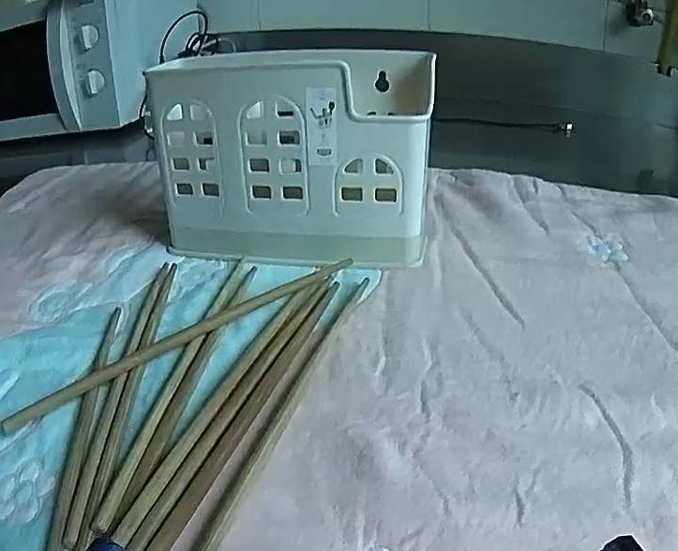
Is the spot at (235, 226) more remote from the camera than the spot at (613, 15)?
[1] No
[2] Yes
[1] No
How much distance separates the camera from the spot at (232, 459)?
[1] 13.7 centimeters
[2] 24.9 centimeters
[2] 24.9 centimeters
The spot at (191, 527): less than 50 centimeters from camera?
[1] No
[2] Yes
[2] Yes
What's the as-the-crow-flies distance from the spot at (204, 92) to the spot at (232, 459)?
[1] 24.1 centimeters
[2] 3.1 centimeters
[3] 12.2 centimeters
[4] 6.2 centimeters
[1] 24.1 centimeters
